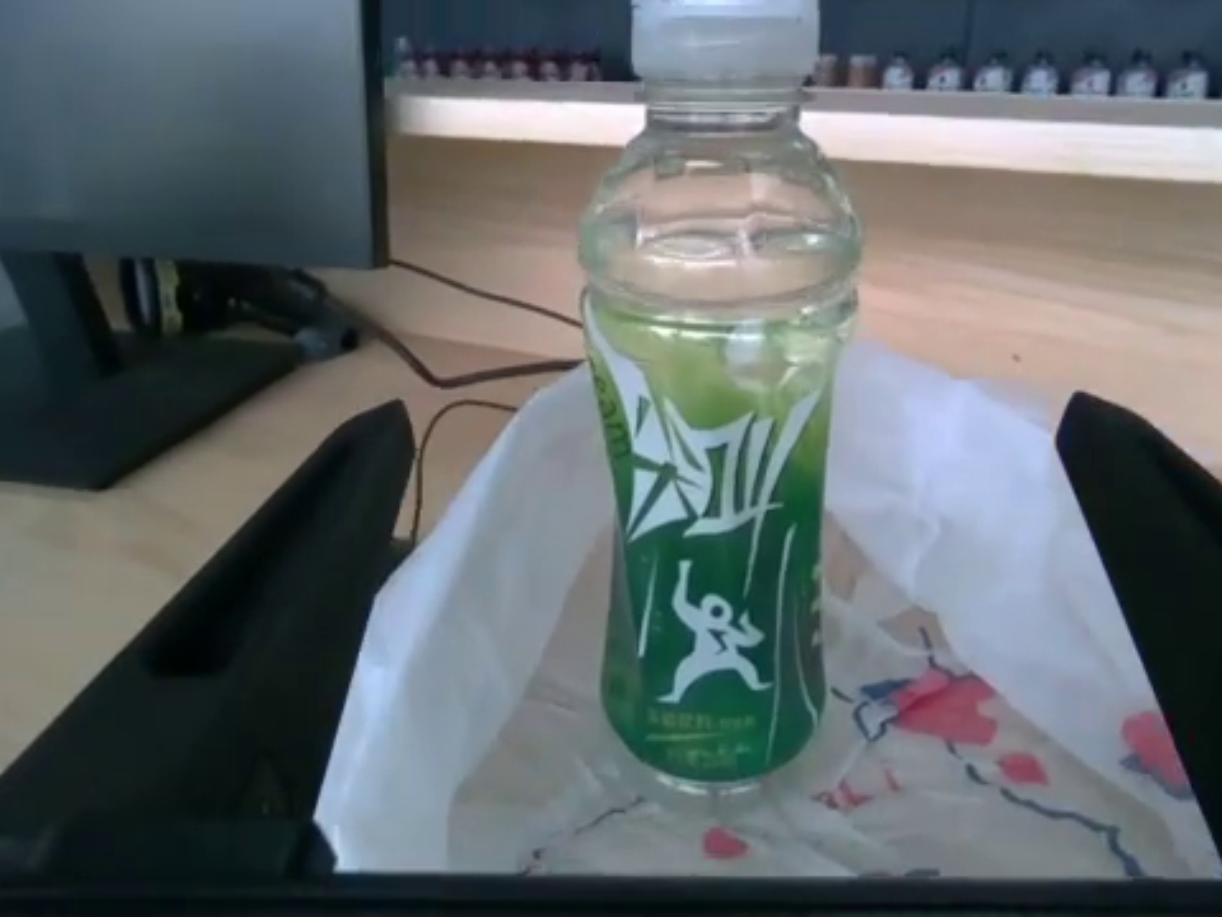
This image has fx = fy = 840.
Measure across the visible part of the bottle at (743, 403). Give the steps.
Physical size ≈ 5.4 cm
Edge pixels: (596, 403), (828, 403)
Size in pixels = 828 - 596 = 232 px
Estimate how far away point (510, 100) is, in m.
0.384
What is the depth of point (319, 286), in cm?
57.3
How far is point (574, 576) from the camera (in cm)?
29.7
